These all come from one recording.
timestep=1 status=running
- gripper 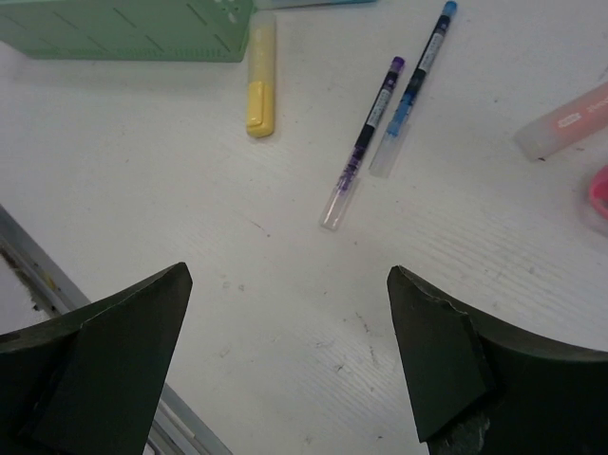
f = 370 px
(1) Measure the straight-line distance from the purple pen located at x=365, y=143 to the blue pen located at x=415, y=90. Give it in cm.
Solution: It's about 5.2 cm.
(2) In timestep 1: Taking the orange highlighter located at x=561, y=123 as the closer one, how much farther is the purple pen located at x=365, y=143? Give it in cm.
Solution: by 5.1 cm
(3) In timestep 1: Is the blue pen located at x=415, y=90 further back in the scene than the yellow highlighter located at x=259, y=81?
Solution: No
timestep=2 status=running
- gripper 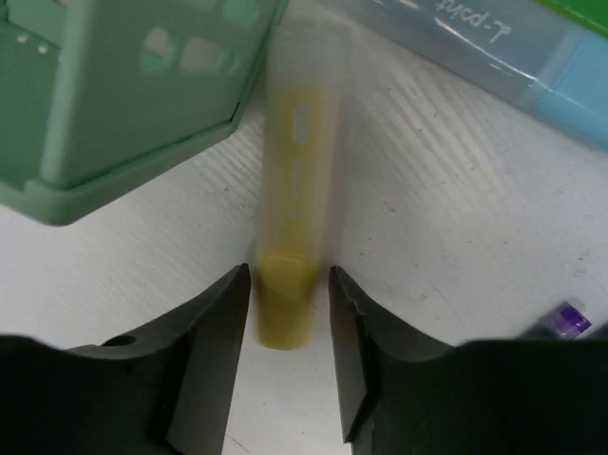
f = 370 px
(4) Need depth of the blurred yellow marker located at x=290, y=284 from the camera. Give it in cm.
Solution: That's 14.3 cm.
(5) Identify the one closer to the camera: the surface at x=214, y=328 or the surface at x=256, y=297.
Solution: The surface at x=214, y=328 is nearer.
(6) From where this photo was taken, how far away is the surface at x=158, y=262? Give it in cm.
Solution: The surface at x=158, y=262 sits about 15.7 cm away.
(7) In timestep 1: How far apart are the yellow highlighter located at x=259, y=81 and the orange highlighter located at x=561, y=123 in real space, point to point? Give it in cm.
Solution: Approximately 22.6 cm.
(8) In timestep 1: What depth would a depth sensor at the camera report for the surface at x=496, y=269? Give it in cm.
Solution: I'd say 24.0 cm.
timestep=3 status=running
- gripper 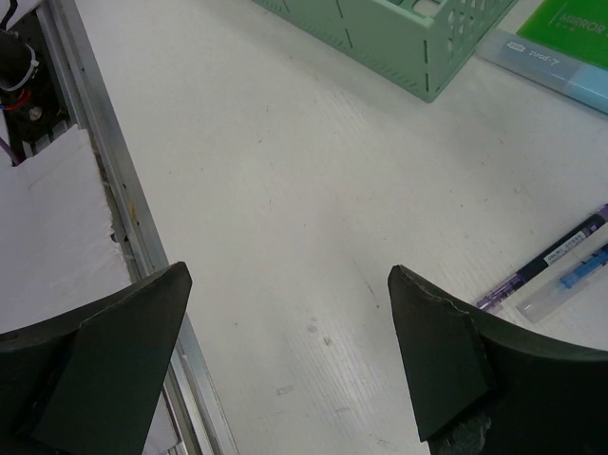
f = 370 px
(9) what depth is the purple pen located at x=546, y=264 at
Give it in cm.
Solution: The depth is 24.7 cm.
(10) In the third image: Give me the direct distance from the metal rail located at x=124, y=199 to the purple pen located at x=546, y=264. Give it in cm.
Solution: approx 39.0 cm
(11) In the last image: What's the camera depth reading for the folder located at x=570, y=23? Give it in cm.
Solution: Around 27.1 cm.
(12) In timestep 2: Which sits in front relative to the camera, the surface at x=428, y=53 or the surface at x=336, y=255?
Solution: The surface at x=428, y=53 is in front.
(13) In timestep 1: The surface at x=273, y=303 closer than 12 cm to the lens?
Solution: No
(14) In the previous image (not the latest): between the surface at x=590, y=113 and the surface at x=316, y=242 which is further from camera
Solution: The surface at x=316, y=242, it's more distant.
